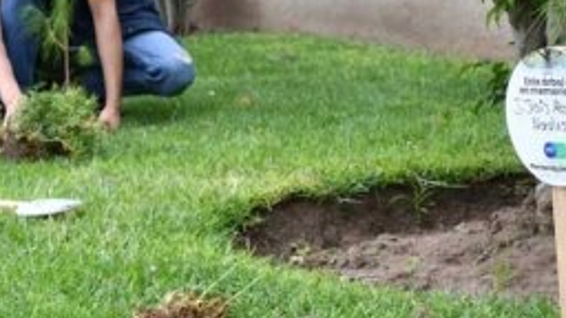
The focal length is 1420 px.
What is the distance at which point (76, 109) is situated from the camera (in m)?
4.95

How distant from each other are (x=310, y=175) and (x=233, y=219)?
1.51 feet

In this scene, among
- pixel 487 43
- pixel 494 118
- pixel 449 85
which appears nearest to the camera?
pixel 494 118

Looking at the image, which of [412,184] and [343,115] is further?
[343,115]

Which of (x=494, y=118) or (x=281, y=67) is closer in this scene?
(x=494, y=118)

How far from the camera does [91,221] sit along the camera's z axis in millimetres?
3932

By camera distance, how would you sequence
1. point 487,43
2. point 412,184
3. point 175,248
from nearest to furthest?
point 175,248, point 412,184, point 487,43

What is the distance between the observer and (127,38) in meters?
6.02

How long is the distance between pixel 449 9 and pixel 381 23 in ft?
2.95

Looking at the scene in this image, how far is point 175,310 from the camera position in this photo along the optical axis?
291cm

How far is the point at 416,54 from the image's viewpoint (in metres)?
8.85

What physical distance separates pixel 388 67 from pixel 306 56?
914mm

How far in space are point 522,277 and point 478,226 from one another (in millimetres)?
433

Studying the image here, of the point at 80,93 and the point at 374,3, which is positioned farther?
the point at 374,3

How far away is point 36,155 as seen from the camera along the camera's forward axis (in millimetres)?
5010

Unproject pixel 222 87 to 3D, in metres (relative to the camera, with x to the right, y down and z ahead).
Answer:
(-0.30, -0.36, 7.08)

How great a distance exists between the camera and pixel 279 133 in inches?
209

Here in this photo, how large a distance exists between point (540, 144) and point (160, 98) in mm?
4493

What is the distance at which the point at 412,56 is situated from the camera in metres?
8.60

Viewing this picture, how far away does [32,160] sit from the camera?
5.01 meters

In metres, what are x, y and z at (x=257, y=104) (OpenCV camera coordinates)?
(-0.11, -0.24, 6.24)

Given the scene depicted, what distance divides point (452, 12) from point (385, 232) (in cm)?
479

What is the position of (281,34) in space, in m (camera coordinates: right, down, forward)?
(-0.01, -0.95, 10.78)
